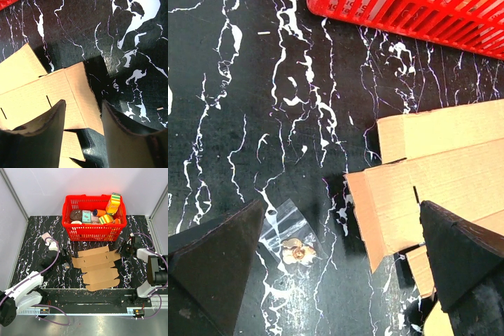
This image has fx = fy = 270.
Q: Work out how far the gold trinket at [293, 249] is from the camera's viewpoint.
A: 9.4 in
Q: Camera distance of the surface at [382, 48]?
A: 12.3 in
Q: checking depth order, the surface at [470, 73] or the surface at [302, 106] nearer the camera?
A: the surface at [302, 106]
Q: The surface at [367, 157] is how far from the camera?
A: 11.1 in
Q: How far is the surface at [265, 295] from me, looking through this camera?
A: 8.9 in
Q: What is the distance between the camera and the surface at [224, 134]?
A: 9.4 in
